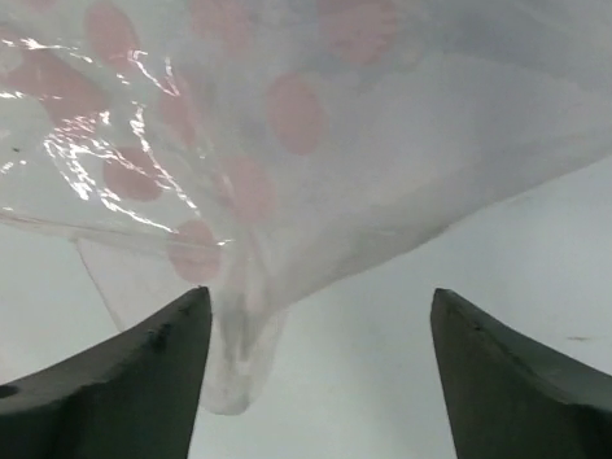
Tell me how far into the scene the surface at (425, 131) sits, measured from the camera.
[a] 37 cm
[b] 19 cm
b
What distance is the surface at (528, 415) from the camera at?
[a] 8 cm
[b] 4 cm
a
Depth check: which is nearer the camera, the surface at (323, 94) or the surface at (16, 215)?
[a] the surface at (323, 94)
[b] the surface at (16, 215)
a
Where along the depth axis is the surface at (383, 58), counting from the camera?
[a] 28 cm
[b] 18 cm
b
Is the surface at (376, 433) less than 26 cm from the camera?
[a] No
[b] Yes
a
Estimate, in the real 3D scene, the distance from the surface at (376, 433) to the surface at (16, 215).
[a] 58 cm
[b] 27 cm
b
